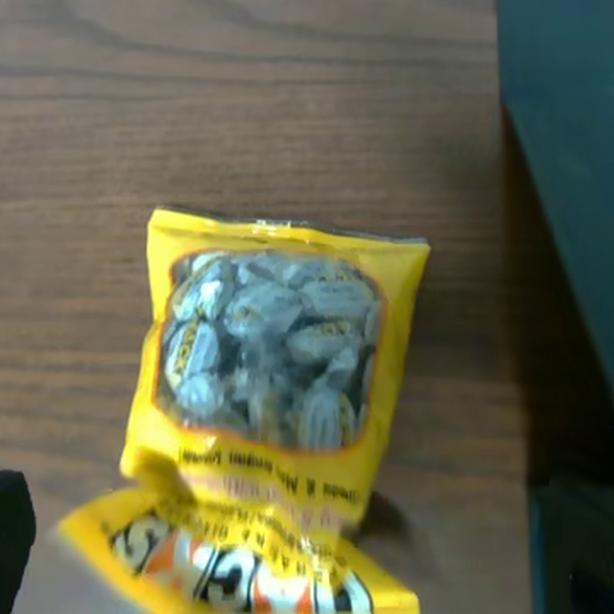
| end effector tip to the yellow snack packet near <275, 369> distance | 3.5 in. |
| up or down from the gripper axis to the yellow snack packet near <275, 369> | Down. |
